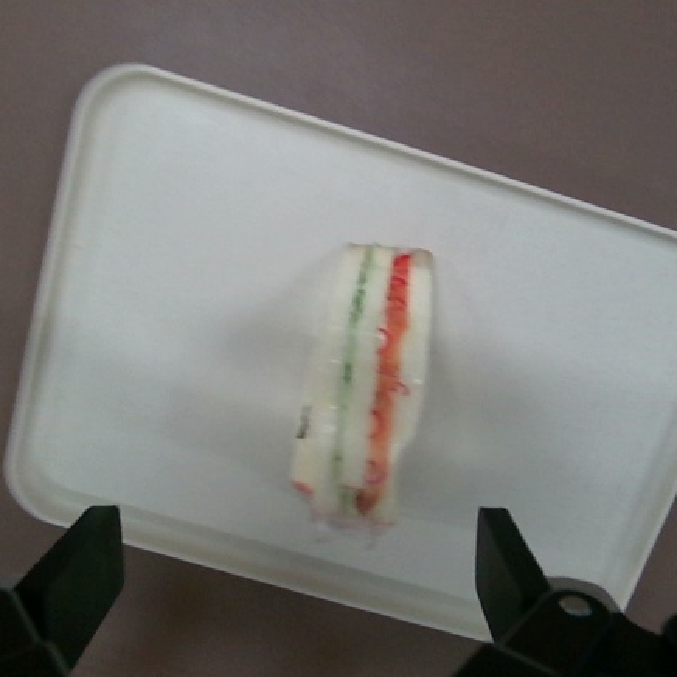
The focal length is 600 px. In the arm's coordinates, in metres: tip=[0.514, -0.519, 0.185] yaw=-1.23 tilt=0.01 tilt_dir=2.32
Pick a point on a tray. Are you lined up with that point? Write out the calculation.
Tray: pixel (159, 222)
Where the gripper would land: (326, 378)
Error right in the picture: about -0.092 m
Error up in the picture: about 0.078 m
Picture right, in the arm's axes = (cos(yaw), sin(yaw)) = (cos(-1.23), sin(-1.23)) = (0.334, -0.942)
Picture up, in the arm's axes = (-sin(yaw), cos(yaw)) = (0.942, 0.334)
Move = error right * picture right + error up * picture up = -0.092 * (0.334, -0.942) + 0.078 * (0.942, 0.334) = (0.043, 0.113) m
Goal = tip + move = (0.514, -0.519) + (0.043, 0.113) = (0.557, -0.406) m
Distance to move = sqrt(0.043^2 + 0.113^2) = 0.121 m
Lined up (within 0.02 m)? 0.121 >= 0.02, so no
